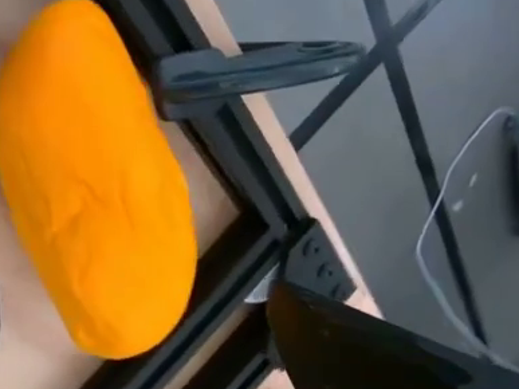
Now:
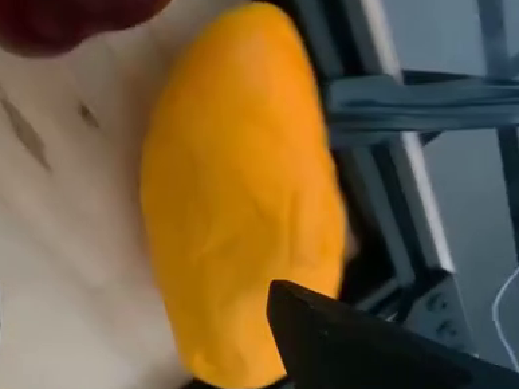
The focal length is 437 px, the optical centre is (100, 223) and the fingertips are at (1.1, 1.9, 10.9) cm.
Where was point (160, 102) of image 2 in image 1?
out of view
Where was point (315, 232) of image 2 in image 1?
[154, 200]
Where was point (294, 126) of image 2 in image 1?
[113, 103]
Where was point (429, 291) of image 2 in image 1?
[301, 239]
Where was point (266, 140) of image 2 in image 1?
[84, 119]
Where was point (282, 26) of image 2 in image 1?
[91, 14]
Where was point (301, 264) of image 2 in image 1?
[142, 229]
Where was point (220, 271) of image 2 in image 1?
[73, 248]
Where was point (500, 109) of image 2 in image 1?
[317, 65]
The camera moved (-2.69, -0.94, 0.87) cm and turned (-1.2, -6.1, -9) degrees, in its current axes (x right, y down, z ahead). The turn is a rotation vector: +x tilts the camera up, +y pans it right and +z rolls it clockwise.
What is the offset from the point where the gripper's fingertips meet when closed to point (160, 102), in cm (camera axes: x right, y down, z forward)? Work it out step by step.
In image 1: out of view, so can't triangulate
Estimated depth ≈ 12.3 cm
Right of the camera = (x − centre x) × depth ÷ focal length = (160 − 100) × 12.3 ÷ 437 = 1.7 cm
Down from the camera = (y − centre y) × depth ÷ focal length = (102 − 223) × 12.3 ÷ 437 = -3.4 cm
From the fingertips = (right, down, depth) − fingertips = (1.7, -3.4, 12.3) − (1.1, 1.9, 10.9) = (0.6, -5.3, 1.4) cm
Between the fingers? no
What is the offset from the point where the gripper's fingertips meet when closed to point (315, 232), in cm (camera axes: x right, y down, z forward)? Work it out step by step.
In image 1: (154, 200)
Lens distortion: small
Without the rotation = (154, 200) rotated by (1.2, 6.1, 9) degrees = (206, 203)
Disparity in x = 206 − 315 = -109 px
Pixels from centre = 206 − 100 = 106 px
Depth = (focal length × move right − pixels from centre × move ahead) ÷ disparity = (437 × (-2.69) − 106 × 0.87) ÷ (-109) = (-1175.53 − 92.22) ÷ (-109) = -1267.75 ÷ (-109) = 11.6 cm
Right of the camera = (x − centre x) × depth ÷ focal length = (315 − 100) × 11.6 ÷ 437 = 5.7 cm
Down from the camera = (y − centre y) × depth ÷ focal length = (232 − 223) × 11.6 ÷ 437 = 0.2 cm
From the fingertips = (right, down, depth) − fingertips = (5.7, 0.2, 11.6) − (1.1, 1.9, 10.9) = (4.6, -1.7, 0.7) cm
Between the fingers? maybe
